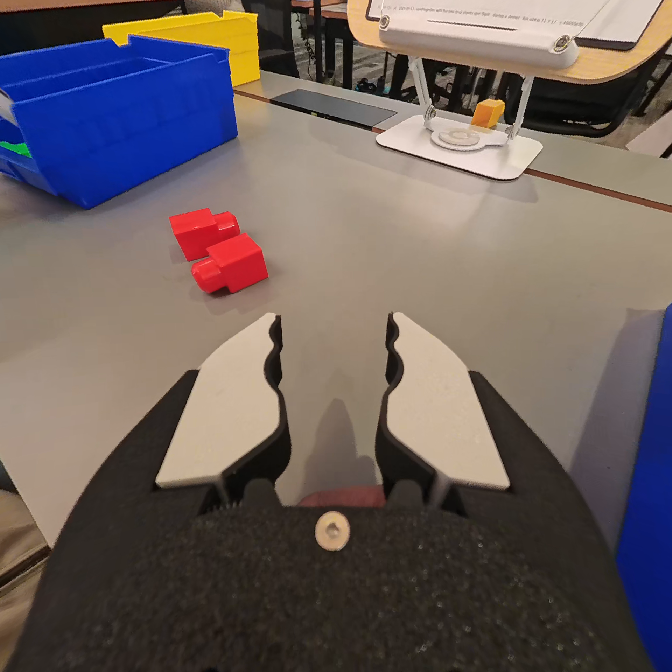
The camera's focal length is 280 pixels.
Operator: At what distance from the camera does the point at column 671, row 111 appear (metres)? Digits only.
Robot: 1.406
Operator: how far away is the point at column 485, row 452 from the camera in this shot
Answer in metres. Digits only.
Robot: 0.067
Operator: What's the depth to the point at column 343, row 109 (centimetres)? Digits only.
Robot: 55.5
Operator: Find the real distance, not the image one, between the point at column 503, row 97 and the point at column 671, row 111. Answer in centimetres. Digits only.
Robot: 83.2
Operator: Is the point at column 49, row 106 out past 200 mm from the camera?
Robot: Yes
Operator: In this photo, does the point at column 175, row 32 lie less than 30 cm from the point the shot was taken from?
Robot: No
